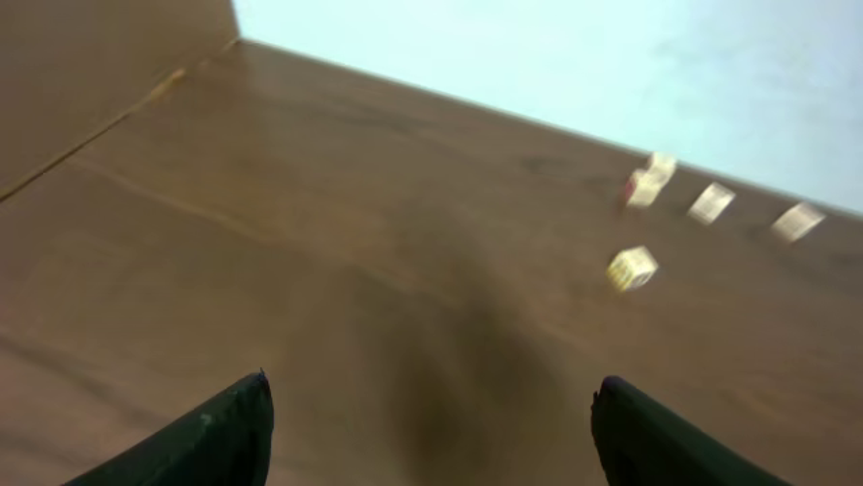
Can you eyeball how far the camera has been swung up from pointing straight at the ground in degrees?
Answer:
39
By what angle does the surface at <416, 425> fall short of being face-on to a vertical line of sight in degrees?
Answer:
0
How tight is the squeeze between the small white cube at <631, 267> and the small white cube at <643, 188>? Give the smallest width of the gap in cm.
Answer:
10.1
